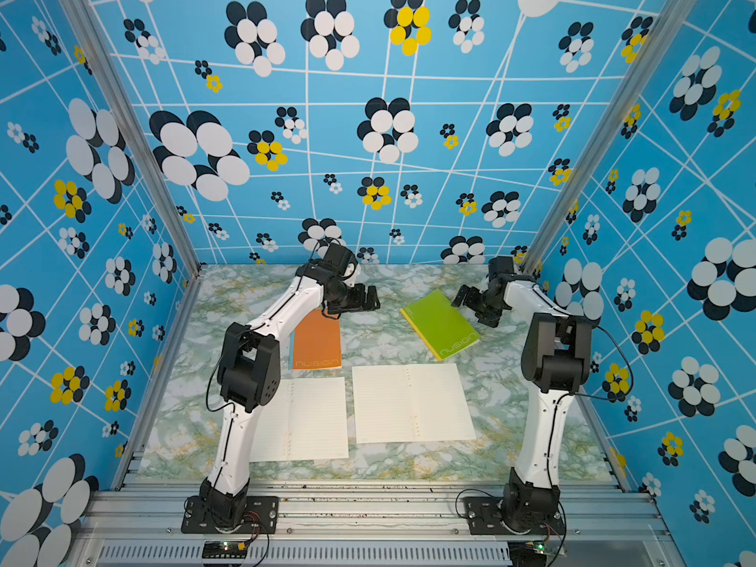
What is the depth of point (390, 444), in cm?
84.7
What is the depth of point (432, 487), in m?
0.814
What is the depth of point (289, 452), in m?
0.834
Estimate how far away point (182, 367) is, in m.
0.982
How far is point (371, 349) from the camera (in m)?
1.024
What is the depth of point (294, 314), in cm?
62.9
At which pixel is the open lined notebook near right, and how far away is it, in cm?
(407, 402), 92.7 cm
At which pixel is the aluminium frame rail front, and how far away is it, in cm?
(361, 522), 74.9 cm
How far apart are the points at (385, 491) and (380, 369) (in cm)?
30.4
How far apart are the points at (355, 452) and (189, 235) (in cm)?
86.1
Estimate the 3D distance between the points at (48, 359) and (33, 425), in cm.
11.6
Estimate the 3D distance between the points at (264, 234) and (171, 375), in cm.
52.2
